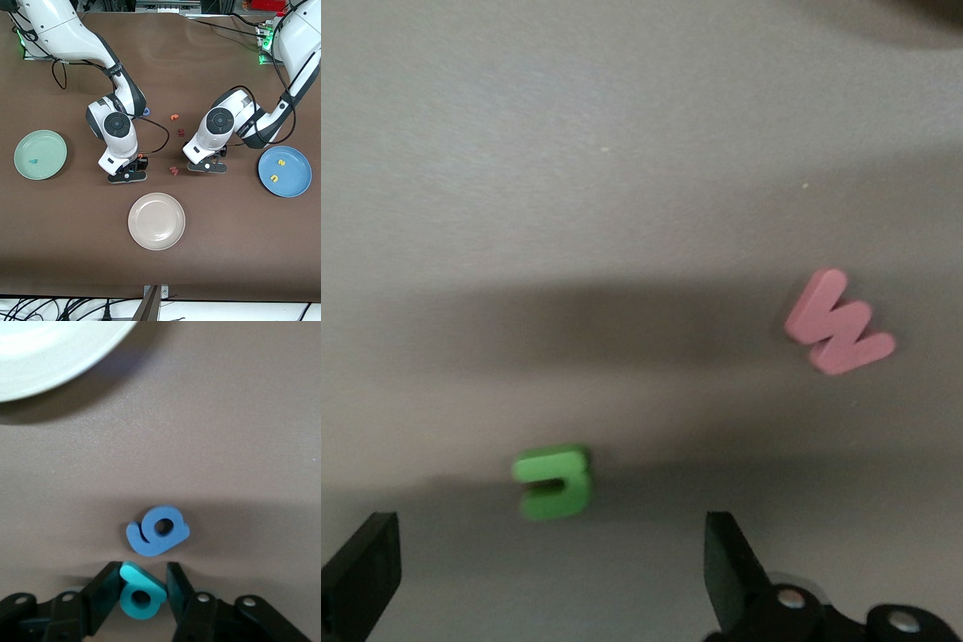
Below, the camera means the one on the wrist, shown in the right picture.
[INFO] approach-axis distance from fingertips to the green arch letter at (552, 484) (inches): 0.7
